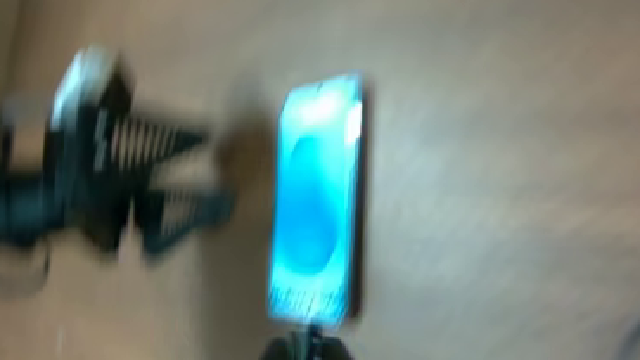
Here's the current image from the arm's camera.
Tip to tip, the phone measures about 151 mm.
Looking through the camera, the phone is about 347 mm away.
